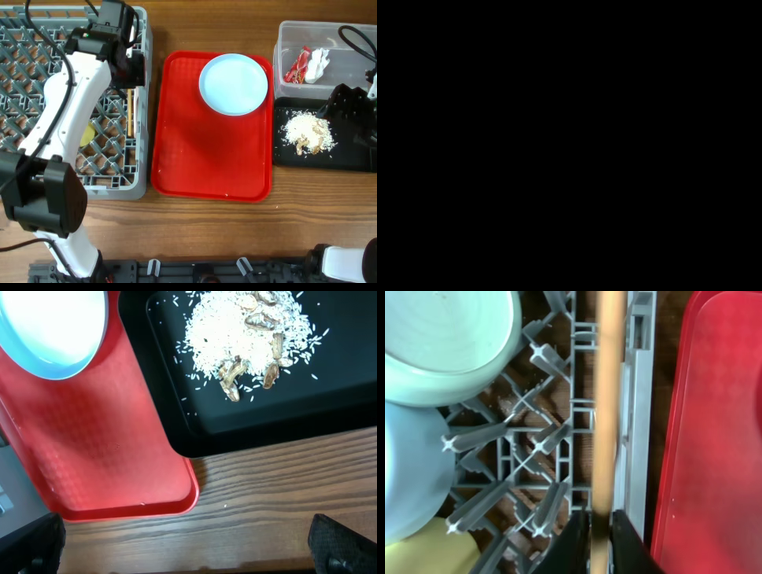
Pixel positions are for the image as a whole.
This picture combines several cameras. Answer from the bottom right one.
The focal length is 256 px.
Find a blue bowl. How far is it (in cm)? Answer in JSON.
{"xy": [389, 472], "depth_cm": 14.5}
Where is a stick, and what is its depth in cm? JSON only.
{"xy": [609, 409], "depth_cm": 7.7}
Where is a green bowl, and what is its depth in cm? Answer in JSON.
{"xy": [436, 338], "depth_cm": 13.3}
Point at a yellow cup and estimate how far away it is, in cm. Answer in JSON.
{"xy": [436, 554], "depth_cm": 18.0}
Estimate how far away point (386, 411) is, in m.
0.151
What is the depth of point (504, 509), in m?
0.245
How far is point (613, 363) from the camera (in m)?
0.073
